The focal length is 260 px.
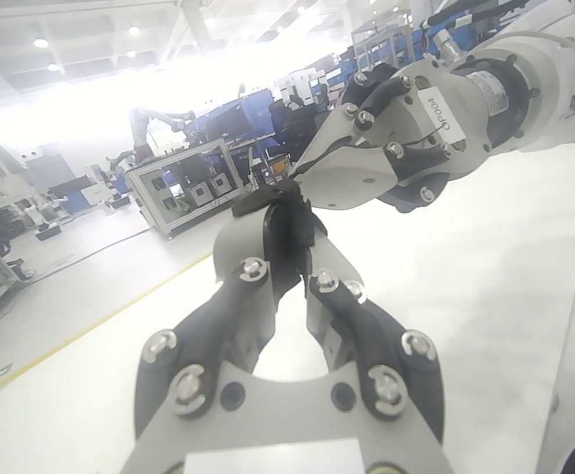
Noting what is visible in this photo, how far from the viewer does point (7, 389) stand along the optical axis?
0.46 m

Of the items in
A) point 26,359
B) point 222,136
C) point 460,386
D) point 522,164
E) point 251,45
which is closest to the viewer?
point 460,386

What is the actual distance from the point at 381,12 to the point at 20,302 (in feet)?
28.33

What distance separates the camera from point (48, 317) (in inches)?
103.57

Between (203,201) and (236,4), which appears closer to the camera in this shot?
(203,201)

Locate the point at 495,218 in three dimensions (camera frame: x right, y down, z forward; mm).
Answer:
(309, -30, 376)

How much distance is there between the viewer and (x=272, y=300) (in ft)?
0.31

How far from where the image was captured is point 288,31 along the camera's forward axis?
6.32 m

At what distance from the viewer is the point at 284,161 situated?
3480 millimetres

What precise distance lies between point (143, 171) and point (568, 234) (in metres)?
3.46

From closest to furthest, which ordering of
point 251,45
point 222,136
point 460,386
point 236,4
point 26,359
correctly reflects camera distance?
point 460,386
point 26,359
point 222,136
point 236,4
point 251,45

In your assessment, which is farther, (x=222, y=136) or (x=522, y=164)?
(x=222, y=136)

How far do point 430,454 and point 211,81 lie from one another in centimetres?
740.2

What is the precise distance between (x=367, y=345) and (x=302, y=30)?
27.167 ft

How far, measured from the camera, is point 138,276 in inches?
101.58

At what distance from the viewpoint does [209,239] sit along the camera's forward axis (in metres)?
2.74

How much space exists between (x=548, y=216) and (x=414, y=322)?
9.96 inches

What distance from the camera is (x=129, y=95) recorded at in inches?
235.50

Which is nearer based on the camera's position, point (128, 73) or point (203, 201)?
point (203, 201)

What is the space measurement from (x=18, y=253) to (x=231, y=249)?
24.459 feet

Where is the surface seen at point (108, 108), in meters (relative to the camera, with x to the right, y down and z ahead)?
(-4.279, -3.112, 5.994)

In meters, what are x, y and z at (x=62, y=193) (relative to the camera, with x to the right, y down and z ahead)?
(-5.392, -1.087, 6.235)

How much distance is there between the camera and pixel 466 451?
18.6 centimetres
